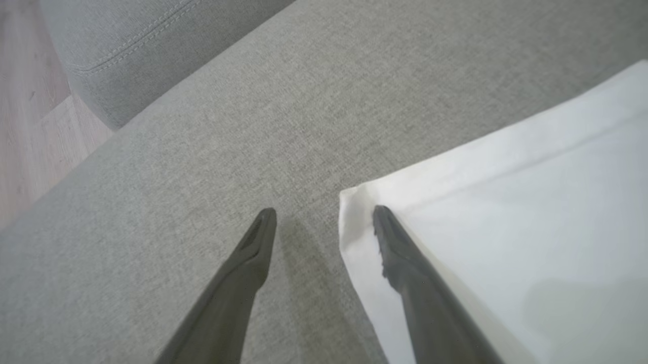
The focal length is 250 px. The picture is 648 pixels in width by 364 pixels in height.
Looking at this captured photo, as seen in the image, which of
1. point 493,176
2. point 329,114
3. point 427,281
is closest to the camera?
point 427,281

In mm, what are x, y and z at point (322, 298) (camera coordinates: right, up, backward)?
(0, -41, -95)

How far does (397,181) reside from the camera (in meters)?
0.10

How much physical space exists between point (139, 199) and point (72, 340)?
0.08 meters

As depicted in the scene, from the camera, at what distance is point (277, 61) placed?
0.14 metres

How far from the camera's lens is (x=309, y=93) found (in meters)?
0.12

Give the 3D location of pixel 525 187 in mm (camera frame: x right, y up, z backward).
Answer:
(74, 2, -89)

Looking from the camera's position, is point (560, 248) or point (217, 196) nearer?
point (560, 248)

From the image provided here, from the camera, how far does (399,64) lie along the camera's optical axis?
0.388ft

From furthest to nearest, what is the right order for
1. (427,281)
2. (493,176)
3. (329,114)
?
(329,114) → (493,176) → (427,281)

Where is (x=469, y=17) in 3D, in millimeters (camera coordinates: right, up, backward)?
(72, 87, -118)

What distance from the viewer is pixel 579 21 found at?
104 mm

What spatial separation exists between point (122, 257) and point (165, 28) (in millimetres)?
235

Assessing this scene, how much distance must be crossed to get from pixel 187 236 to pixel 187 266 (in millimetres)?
14

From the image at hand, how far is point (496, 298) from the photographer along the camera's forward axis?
0.08 meters

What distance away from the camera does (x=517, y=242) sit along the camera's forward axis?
84 mm

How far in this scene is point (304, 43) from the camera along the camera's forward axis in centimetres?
14.0

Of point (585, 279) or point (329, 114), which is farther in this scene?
point (329, 114)

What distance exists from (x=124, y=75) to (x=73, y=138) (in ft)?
2.29

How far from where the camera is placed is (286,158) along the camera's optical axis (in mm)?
116

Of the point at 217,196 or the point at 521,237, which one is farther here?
the point at 217,196

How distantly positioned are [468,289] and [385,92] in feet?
0.29
